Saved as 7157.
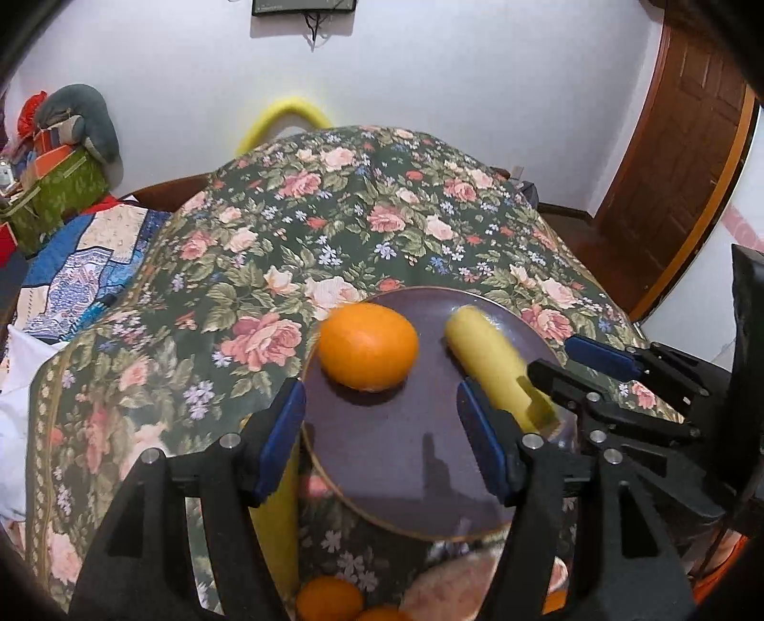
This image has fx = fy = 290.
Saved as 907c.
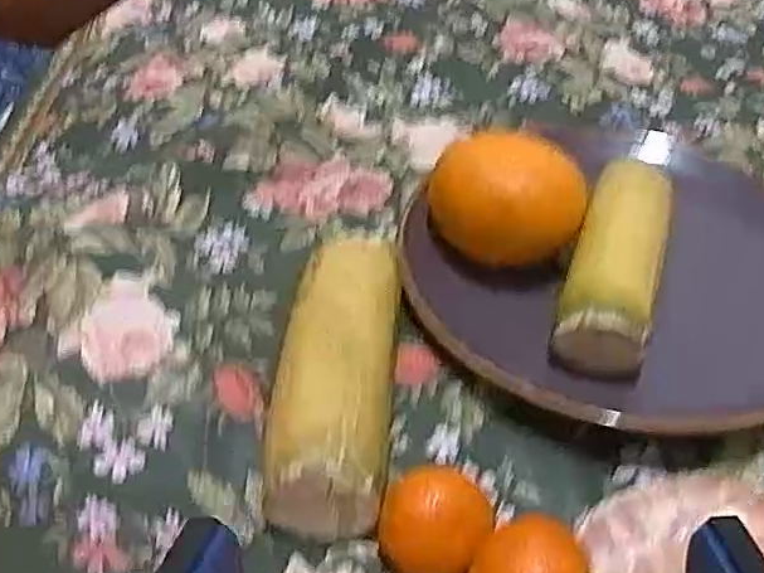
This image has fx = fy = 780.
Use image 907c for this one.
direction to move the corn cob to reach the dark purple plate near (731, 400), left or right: right
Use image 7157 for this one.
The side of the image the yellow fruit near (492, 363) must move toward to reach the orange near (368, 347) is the left.
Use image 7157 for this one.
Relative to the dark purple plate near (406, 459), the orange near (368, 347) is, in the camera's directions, 2.2 cm to the left, 6.9 cm up and 0.3 cm forward.
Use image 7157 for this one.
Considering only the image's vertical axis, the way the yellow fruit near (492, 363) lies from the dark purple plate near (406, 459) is up.
